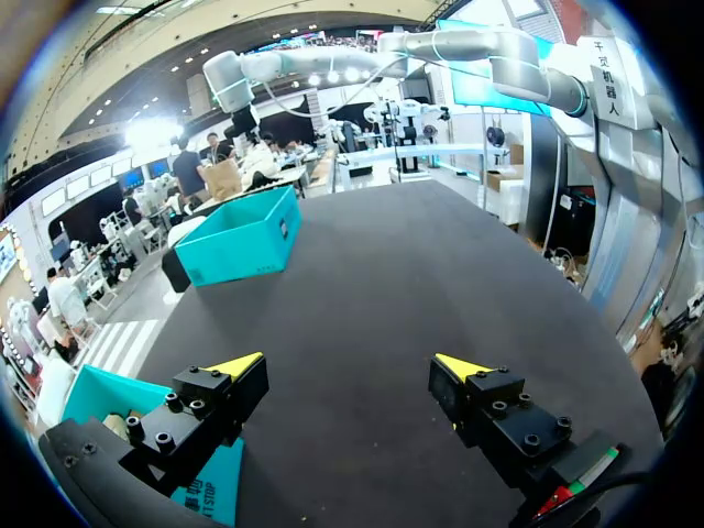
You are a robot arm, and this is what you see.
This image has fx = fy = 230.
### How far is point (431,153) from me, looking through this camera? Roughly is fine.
Somewhere near 83 inches.

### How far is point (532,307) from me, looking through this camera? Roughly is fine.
Somewhere near 13 inches.

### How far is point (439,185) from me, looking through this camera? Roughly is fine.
Somewhere near 39 inches.

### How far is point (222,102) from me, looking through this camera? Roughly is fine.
Somewhere near 18 inches.

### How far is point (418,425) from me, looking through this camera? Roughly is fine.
Somewhere near 9 inches.

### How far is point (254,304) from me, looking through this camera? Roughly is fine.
Somewhere near 19 inches.

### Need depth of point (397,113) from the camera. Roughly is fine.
About 97 inches.

